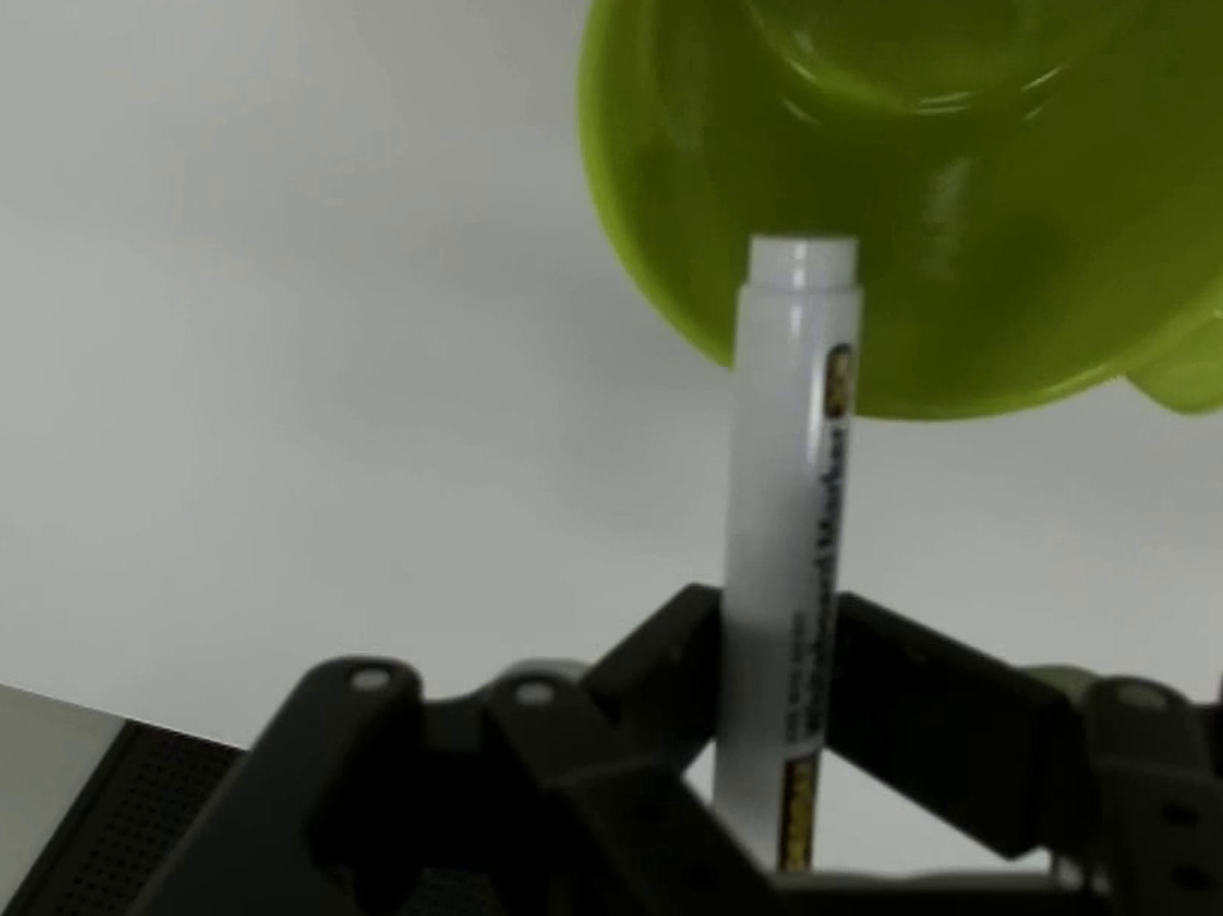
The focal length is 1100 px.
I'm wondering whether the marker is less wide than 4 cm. Yep
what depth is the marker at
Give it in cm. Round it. From the viewpoint of this photo, the marker is 14 cm away.
